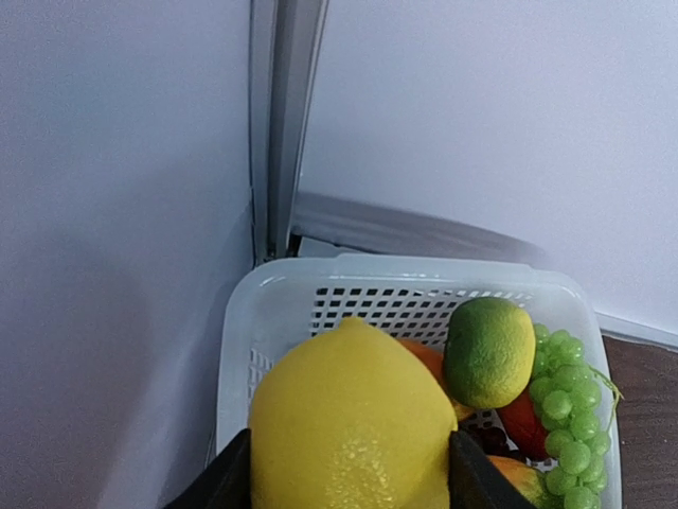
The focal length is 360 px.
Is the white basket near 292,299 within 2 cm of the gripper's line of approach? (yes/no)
No.
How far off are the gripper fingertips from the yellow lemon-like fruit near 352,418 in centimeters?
3 cm.
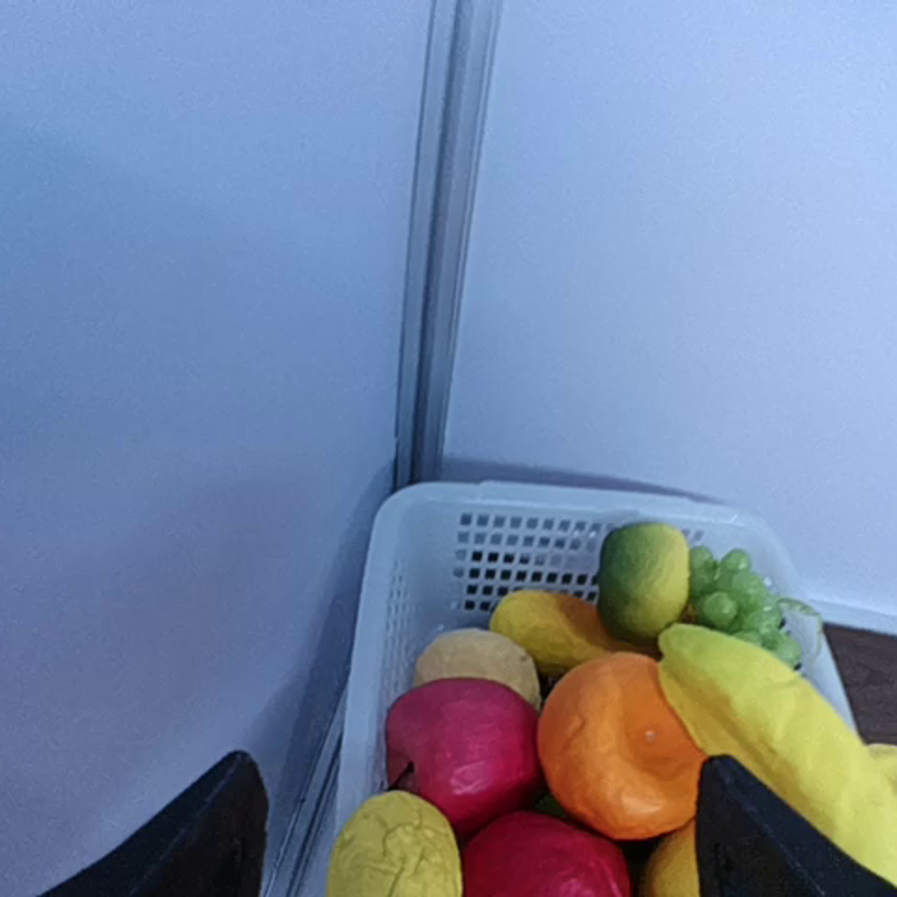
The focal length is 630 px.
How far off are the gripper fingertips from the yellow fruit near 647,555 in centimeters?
27 cm.
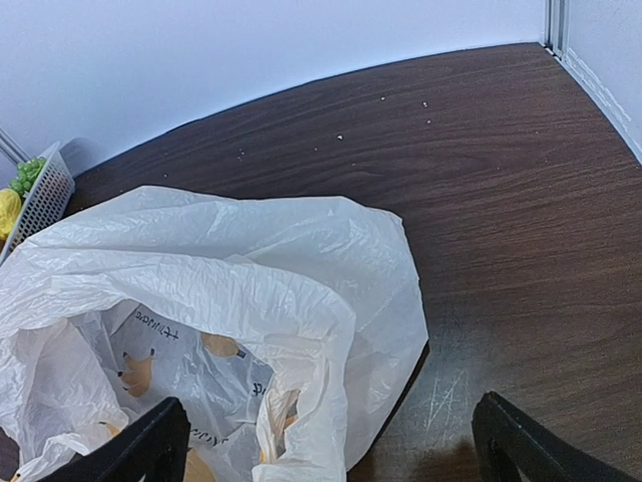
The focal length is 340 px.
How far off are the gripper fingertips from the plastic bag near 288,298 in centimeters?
9 cm.
